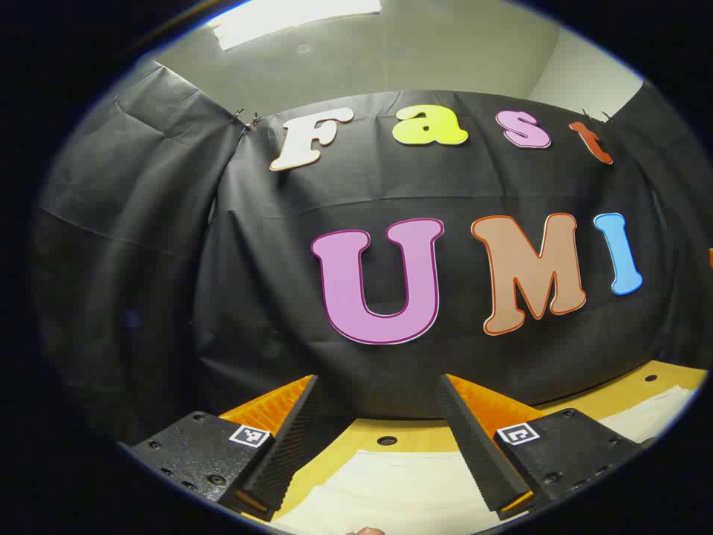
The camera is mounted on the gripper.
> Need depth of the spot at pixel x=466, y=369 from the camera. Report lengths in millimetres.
approximately 380 millimetres
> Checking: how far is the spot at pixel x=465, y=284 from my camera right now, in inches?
approximately 16.1 inches
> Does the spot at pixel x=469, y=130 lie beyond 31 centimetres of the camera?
yes
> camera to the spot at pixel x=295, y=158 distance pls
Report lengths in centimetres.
approximately 55.6 centimetres
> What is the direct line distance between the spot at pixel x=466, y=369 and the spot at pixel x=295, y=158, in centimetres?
approximately 68.6 centimetres
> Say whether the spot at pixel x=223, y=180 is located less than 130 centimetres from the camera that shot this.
yes
